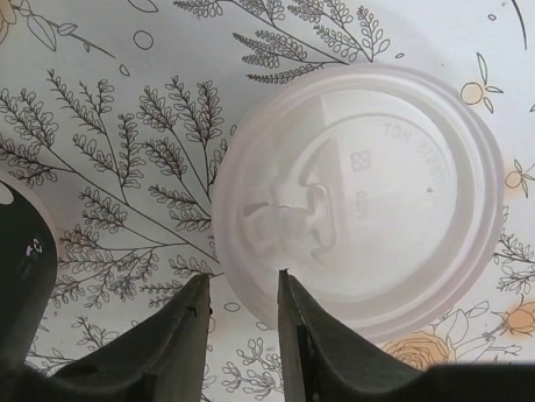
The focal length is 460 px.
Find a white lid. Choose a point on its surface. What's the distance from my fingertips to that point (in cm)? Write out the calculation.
Where the fingertips would meet: pixel (242, 284), depth ≈ 14.9 cm
White lid: pixel (358, 184), depth ≈ 16.6 cm
Ahead = object depth - fingertip depth = 16.6 - 14.9 = 1.7 cm
Right of the fingertips ≈ 4.2 cm
Down from the fingertips ≈ -3.4 cm
Total distance = √(ahead² + right² + down²) = √(1.7² + 4.2² + (-3.4)²) = 5.7 cm
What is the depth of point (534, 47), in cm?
16.1
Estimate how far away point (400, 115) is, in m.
0.163
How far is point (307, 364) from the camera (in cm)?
8.2
